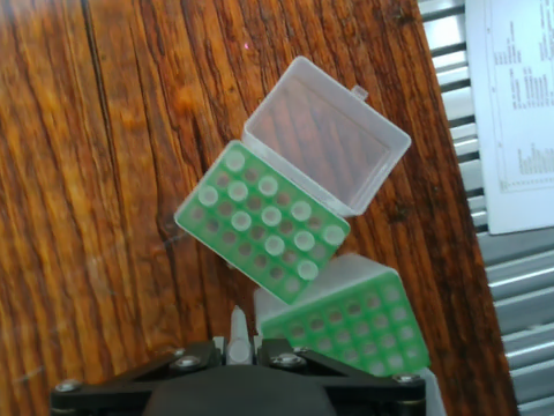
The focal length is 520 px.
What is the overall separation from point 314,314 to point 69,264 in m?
0.277

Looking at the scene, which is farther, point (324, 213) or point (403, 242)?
point (403, 242)

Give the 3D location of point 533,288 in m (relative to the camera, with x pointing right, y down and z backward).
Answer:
(0.282, 0.088, -0.595)

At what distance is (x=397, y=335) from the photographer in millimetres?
440

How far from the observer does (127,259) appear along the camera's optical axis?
552mm

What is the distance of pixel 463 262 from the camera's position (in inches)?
23.03

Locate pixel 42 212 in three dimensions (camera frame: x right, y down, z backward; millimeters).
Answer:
(-250, 4, -543)

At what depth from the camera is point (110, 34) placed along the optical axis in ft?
1.801

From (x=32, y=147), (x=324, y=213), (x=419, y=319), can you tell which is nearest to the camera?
(x=324, y=213)

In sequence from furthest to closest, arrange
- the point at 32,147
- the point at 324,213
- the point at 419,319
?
1. the point at 419,319
2. the point at 32,147
3. the point at 324,213

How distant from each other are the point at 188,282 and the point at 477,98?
0.372m

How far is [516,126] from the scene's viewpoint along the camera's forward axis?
58.8 cm

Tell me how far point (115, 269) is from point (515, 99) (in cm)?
47.1

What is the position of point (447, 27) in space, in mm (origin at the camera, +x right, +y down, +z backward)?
(185, -197, -582)

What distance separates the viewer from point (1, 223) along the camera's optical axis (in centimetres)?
53.9

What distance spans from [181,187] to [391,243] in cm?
23.6

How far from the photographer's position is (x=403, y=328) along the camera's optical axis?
440 mm

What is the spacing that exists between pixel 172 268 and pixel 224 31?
0.261 m

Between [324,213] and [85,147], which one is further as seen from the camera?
[85,147]

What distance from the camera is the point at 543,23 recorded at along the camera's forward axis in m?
0.589

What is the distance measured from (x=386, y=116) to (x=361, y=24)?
0.102m

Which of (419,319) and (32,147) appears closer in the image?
(32,147)

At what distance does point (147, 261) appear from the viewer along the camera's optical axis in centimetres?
55.4
